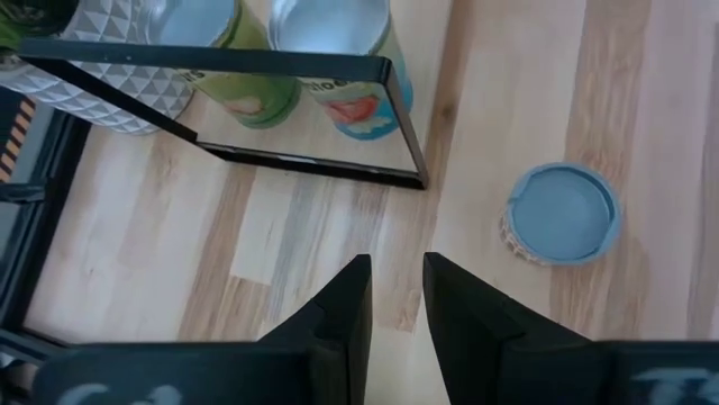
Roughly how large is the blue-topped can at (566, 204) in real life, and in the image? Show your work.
Real size ~ 6.6 cm
Endpoints: (549, 265), (578, 164)
Apparent size = sqrt((578 - 549)**2 + (265 - 164)**2) = 105 px
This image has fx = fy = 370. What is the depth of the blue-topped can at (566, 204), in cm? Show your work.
Depth = focal length * real size / apparent size = 370 * 6.6 / 105 = 23.3 cm
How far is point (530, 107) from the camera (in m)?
0.299
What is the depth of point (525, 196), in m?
0.236
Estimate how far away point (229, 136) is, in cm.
31.2
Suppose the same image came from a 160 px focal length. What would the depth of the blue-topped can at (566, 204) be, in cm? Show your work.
Depth = focal length * real size / apparent size = 160 * 6.6 / 105 = 10.1 cm
